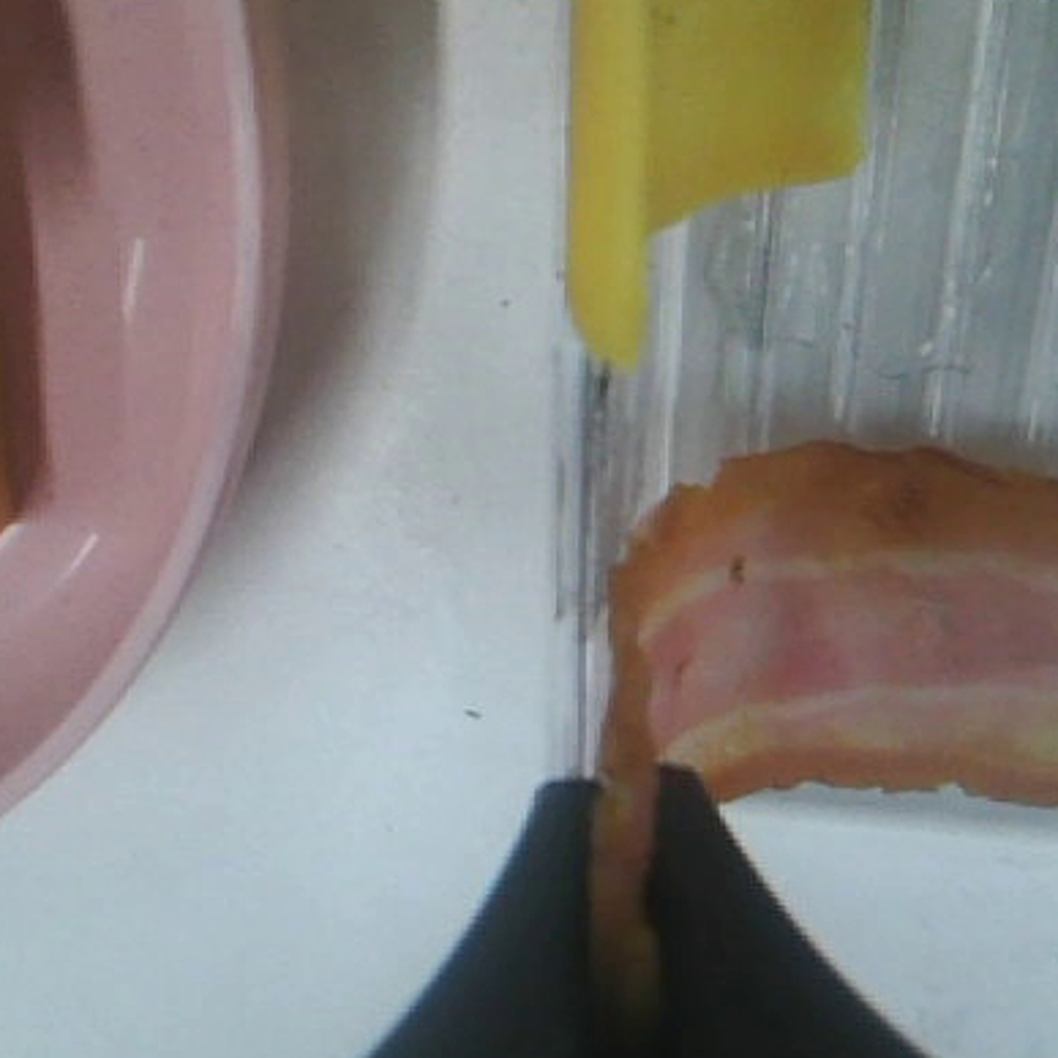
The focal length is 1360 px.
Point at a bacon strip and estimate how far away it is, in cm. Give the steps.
Position in the image: (933, 628)
Edges: (930, 789), (939, 451)
Size in the image = sqrt((939 - 930)^2 + (789 - 451)^2) = 338 px
True size ≈ 4.2 cm
Depth = focal length * true size / size in the image = 1360 * 4.2 / 338 = 16.9 cm
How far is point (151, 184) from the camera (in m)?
0.16
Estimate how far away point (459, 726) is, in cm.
19.2
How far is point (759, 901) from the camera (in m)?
0.09
